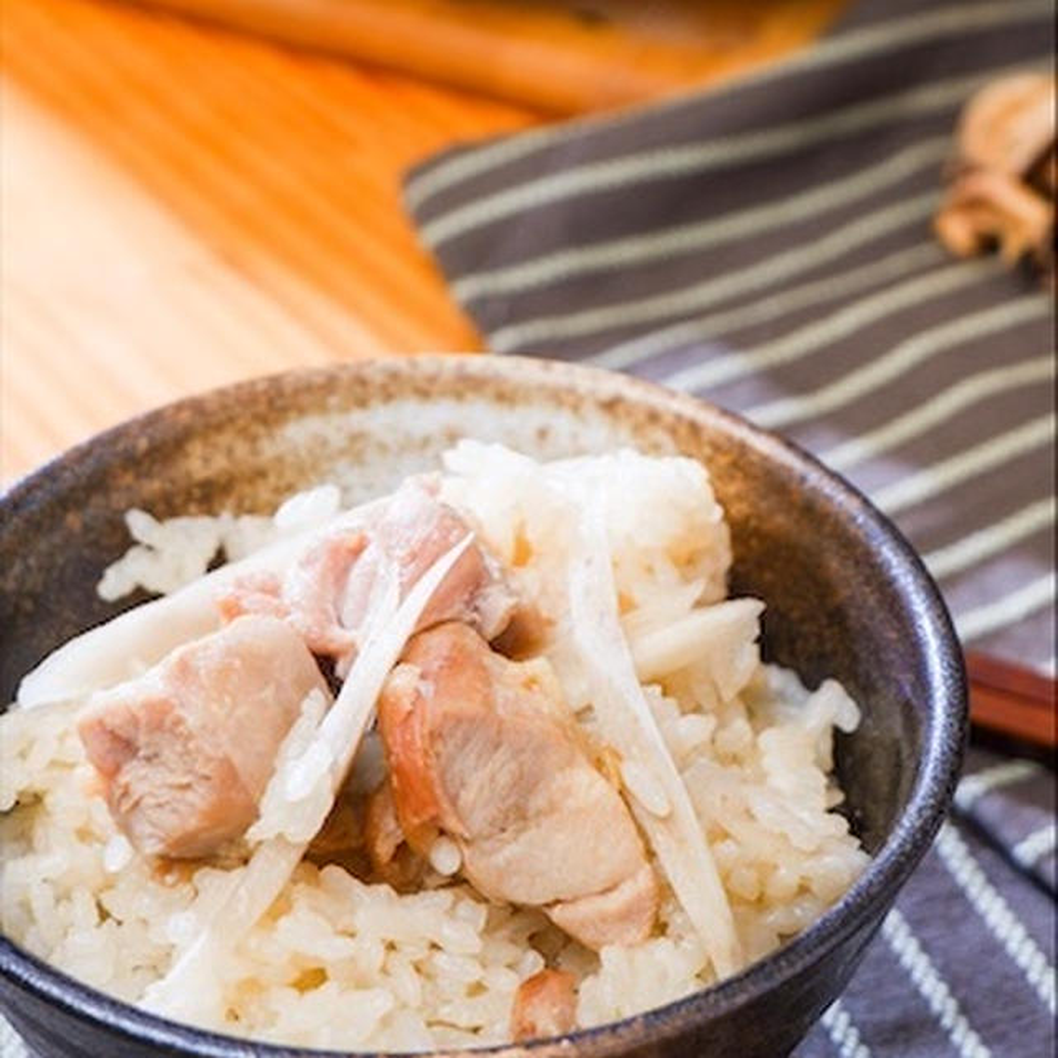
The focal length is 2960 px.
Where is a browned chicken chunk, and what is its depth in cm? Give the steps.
Location: (511, 789)
Edges: (405, 653), (637, 941)
Apparent size = √((637 − 405)² + (941 − 653)²) = 370 px
True size ≈ 3.9 cm
Depth = focal length × true size ÷ apparent size = 2960 × 3.9 ÷ 370 = 31.2 cm
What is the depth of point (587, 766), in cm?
32.0
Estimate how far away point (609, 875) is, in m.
0.317
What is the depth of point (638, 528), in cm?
34.3
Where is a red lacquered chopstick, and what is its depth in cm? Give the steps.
Location: (1012, 700)
Edges: (966, 662), (1057, 738)
Apparent size = √((1057 − 966)² + (738 − 662)²) = 119 px
True size ≈ 1.7 cm
Depth = focal length × true size ÷ apparent size = 2960 × 1.7 ÷ 119 = 42.3 cm
